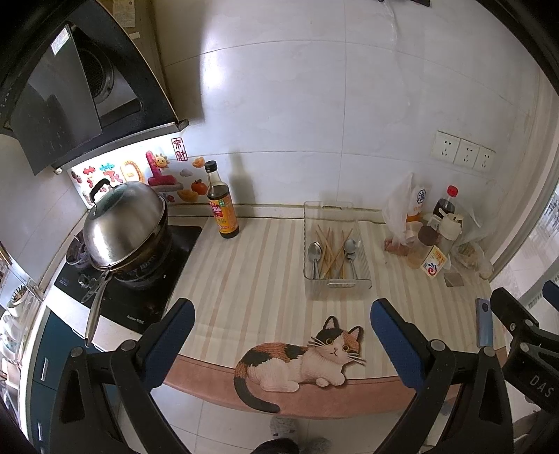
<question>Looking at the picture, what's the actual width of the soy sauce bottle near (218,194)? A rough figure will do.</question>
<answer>Approximately 2 inches.</answer>
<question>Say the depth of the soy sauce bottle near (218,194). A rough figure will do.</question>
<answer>Looks like 21 inches.</answer>
